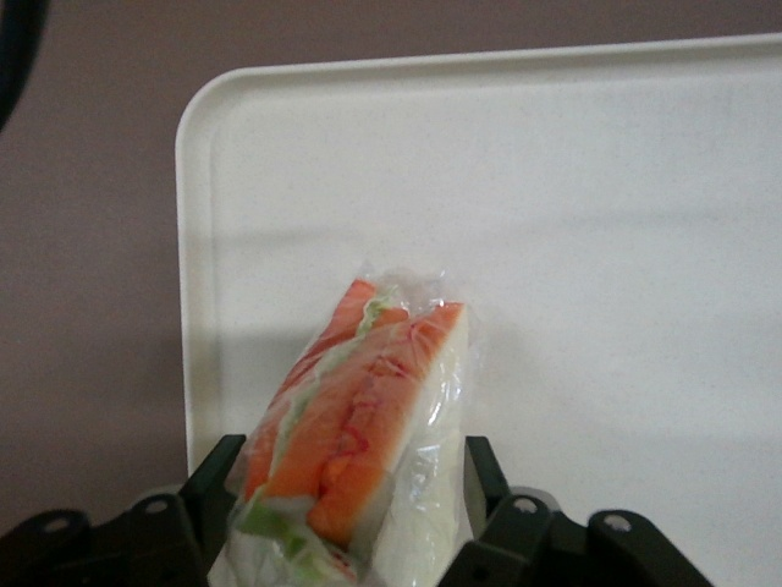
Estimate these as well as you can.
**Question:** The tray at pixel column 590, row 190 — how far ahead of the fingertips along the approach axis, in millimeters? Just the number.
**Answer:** 51

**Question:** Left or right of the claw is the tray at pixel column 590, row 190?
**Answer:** right

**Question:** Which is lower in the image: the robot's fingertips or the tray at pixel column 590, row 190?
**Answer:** the robot's fingertips

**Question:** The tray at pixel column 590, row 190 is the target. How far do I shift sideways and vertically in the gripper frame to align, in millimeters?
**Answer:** 95 to the right / 91 up

